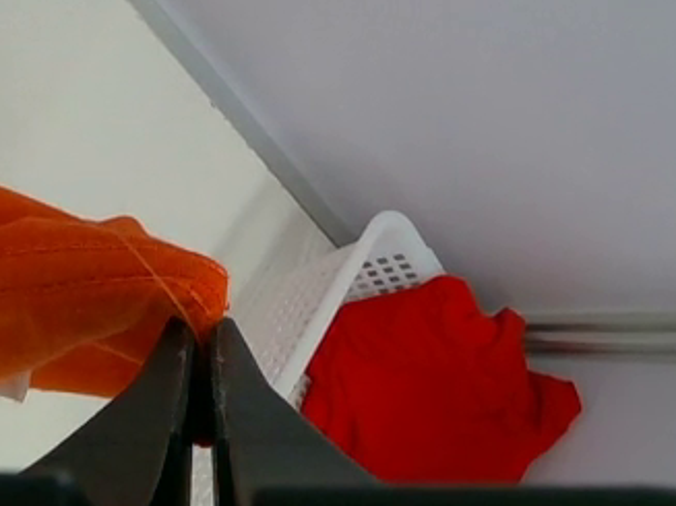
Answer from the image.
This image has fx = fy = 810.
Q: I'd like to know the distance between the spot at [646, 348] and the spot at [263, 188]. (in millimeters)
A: 338mm
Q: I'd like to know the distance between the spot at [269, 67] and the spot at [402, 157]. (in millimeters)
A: 125mm
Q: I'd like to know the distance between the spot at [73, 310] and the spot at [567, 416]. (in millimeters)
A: 613mm
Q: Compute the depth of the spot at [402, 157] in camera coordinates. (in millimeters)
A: 641mm
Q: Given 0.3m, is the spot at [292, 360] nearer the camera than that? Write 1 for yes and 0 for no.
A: 0
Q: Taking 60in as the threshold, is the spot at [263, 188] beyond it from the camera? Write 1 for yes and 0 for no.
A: 0
